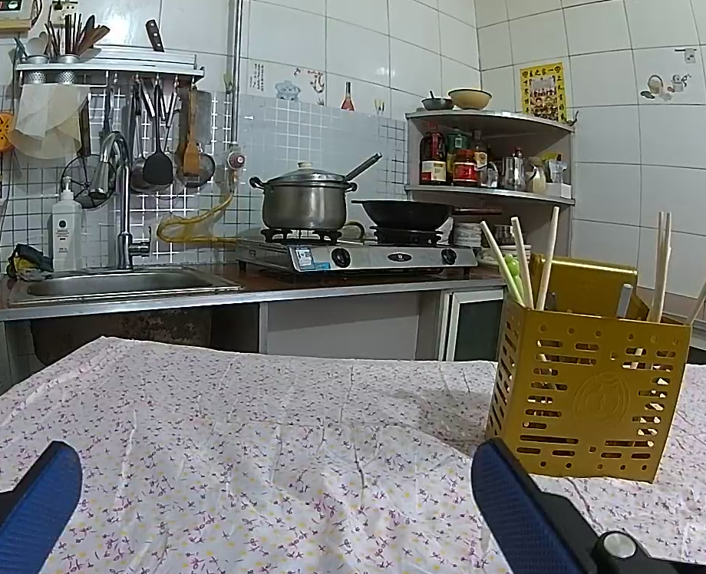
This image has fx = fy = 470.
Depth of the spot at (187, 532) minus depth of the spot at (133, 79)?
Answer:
-3.3 feet
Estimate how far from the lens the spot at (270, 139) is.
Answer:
5.4 feet
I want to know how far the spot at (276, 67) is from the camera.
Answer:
5.3 feet
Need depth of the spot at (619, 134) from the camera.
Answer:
5.6 feet
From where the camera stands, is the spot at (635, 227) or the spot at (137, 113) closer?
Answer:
the spot at (137, 113)
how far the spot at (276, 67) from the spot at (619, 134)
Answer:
4.7 feet
